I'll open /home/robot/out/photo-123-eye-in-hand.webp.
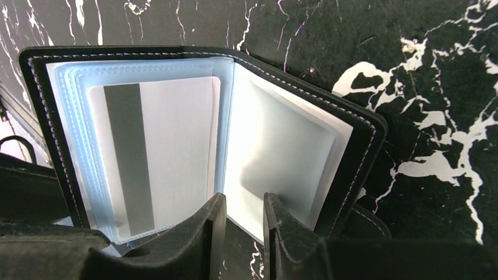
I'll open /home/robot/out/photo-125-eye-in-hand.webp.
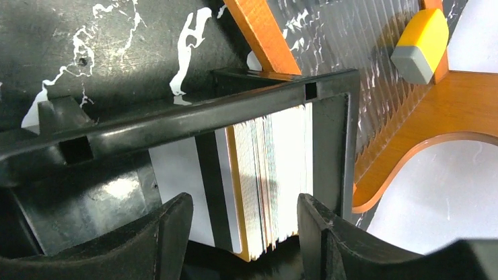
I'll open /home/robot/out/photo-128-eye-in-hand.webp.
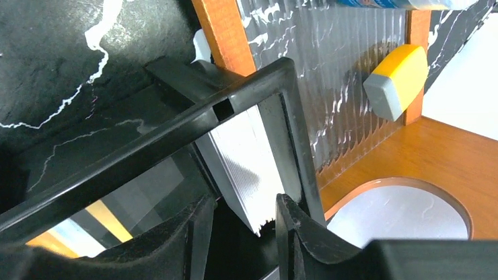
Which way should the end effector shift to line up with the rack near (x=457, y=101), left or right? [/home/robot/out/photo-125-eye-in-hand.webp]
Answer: Right
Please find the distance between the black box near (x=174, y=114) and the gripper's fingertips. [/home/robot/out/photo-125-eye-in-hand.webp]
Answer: 6.6 cm
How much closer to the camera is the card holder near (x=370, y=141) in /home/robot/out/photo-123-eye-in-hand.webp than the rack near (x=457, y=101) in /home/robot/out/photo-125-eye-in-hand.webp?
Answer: 17.7 cm
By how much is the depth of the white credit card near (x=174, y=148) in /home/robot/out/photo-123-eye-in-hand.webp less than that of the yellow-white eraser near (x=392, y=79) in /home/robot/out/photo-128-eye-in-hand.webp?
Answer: 8.4 cm
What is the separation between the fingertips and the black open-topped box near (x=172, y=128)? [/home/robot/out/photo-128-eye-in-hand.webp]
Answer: 6.4 cm
